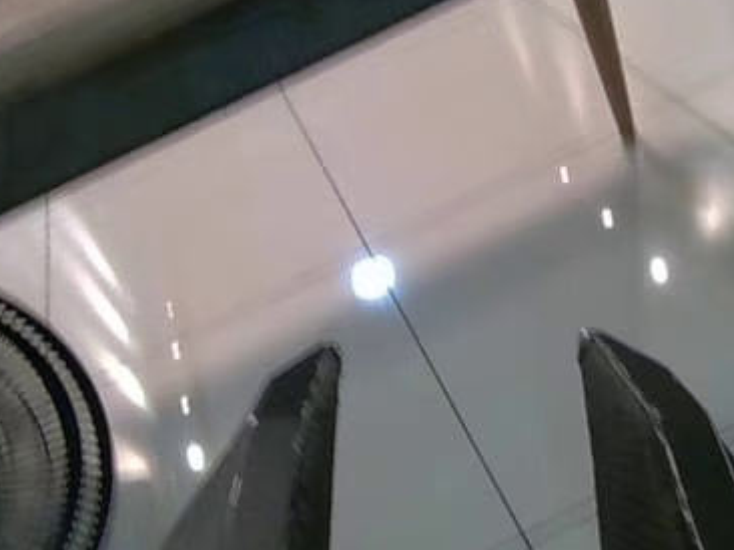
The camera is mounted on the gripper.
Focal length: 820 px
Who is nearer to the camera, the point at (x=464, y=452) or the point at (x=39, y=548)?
point at (x=39, y=548)
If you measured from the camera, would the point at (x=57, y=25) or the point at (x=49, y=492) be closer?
point at (x=57, y=25)
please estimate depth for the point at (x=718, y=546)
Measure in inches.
2.8
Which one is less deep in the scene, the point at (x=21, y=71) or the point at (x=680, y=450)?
point at (x=680, y=450)
